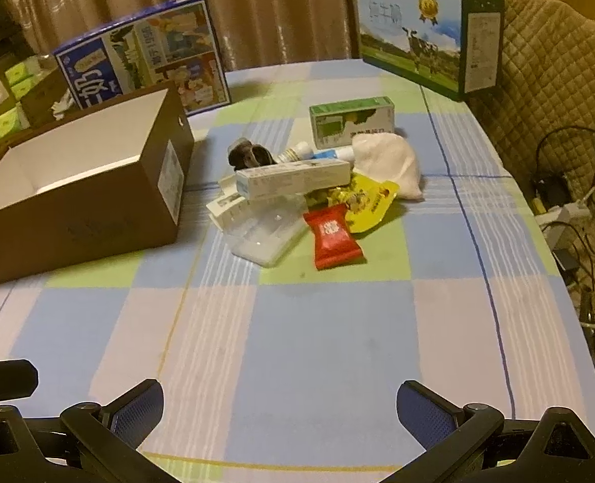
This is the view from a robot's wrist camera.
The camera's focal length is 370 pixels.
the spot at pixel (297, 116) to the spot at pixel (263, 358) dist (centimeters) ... 43.5
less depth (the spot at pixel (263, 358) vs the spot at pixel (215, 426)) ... spot at pixel (215, 426)
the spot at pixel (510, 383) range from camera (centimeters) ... 25.4
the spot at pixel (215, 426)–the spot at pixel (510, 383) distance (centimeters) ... 23.9
